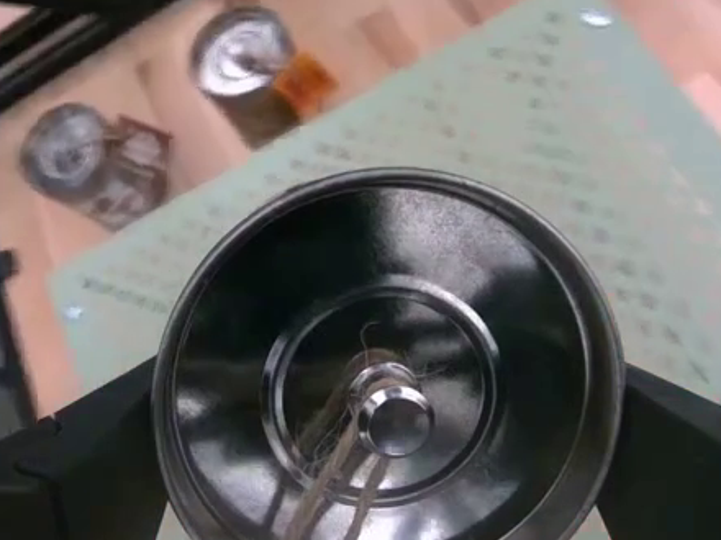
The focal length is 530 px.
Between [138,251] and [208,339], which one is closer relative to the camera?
[208,339]

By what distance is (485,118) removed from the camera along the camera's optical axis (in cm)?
25.1

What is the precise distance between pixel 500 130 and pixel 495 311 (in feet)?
0.589

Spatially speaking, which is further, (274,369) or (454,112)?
(454,112)

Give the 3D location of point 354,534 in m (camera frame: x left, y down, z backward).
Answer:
(0.001, 0.043, -0.086)

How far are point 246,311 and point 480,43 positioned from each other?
0.726 ft

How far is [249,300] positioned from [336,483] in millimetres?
34

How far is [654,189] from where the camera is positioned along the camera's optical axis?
0.769ft

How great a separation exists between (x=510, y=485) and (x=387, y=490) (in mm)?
20

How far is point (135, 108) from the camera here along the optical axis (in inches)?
19.08

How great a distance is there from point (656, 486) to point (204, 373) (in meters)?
0.070

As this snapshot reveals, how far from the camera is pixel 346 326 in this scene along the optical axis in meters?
0.089

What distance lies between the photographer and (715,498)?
0.069m

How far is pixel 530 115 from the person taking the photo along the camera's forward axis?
24.8cm

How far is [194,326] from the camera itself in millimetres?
83

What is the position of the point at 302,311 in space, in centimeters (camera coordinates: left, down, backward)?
(1.0, 0.7, -8.9)

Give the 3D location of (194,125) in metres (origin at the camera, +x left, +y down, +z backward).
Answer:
(0.150, -0.130, -0.468)

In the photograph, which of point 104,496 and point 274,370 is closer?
point 104,496

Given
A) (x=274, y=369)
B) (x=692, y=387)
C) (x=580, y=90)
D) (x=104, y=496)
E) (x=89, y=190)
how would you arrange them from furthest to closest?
(x=89, y=190)
(x=580, y=90)
(x=692, y=387)
(x=274, y=369)
(x=104, y=496)

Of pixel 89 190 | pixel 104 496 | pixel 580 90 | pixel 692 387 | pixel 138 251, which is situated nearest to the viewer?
pixel 104 496

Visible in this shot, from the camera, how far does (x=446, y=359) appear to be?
0.294ft

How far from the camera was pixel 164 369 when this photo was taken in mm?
80

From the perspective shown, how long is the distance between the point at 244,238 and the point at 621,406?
2.56 inches
